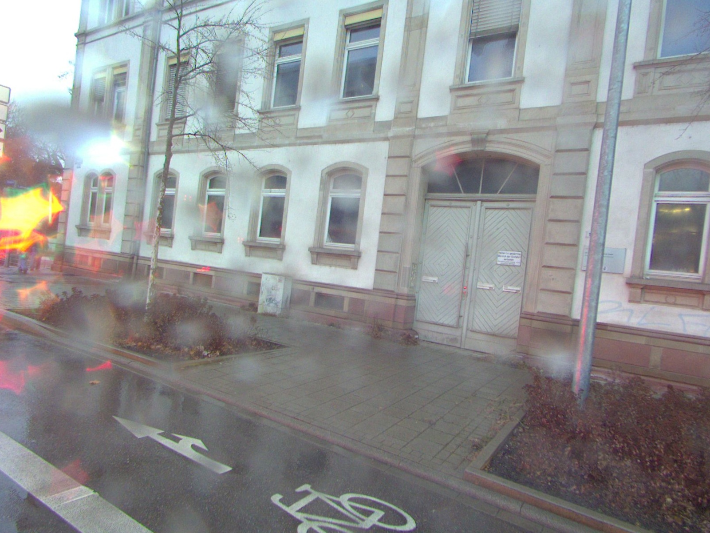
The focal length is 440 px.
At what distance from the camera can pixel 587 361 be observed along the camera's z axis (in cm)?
780

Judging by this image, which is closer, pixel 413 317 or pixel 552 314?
pixel 552 314

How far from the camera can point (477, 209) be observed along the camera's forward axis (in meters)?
9.61

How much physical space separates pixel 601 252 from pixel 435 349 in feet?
11.6

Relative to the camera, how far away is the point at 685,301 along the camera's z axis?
7.20 metres

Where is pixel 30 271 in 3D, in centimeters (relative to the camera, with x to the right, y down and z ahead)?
(-1162, 18, 1569)

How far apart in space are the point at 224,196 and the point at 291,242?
3.21 metres

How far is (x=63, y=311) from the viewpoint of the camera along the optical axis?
321 inches

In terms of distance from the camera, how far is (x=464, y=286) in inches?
376

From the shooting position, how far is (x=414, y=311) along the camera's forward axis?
33.0 ft

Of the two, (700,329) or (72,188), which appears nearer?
(700,329)

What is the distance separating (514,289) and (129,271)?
1263cm

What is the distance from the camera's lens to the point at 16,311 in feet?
27.3

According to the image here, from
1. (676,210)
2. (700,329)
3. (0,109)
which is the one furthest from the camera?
(0,109)

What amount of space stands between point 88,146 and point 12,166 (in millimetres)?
3147

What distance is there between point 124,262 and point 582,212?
14.2 metres

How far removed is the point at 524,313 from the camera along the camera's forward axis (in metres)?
8.80

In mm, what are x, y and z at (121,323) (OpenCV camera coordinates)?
(-3720, 874, 6951)

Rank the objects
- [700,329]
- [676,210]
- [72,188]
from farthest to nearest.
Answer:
[72,188]
[676,210]
[700,329]

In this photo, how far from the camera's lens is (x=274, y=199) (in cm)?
1218

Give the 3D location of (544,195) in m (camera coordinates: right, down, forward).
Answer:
(3.66, -1.32, 8.48)

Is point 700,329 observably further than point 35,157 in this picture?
No

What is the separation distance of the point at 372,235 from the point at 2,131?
12.7 meters
